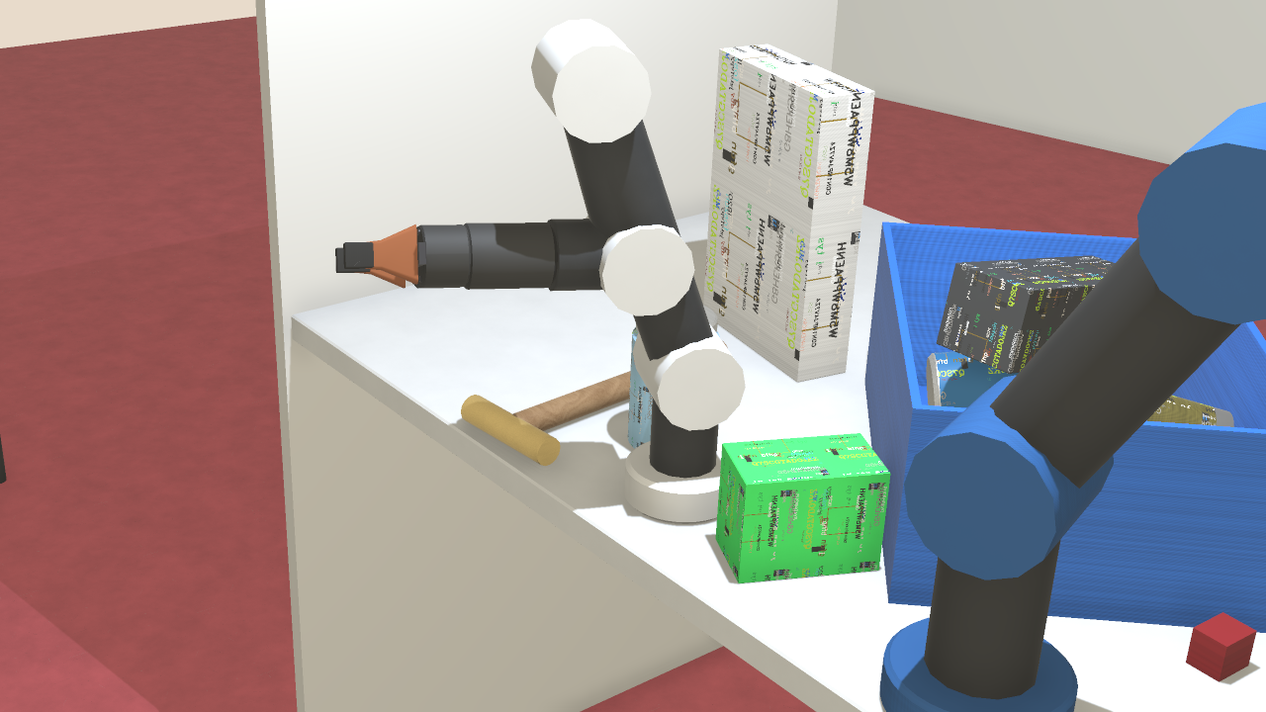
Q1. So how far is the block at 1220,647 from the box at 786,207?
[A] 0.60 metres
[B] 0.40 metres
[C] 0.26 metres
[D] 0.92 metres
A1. [A]

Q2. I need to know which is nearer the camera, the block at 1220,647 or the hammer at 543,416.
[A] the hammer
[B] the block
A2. [B]

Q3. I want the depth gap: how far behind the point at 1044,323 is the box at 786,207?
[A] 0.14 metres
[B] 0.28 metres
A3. [B]

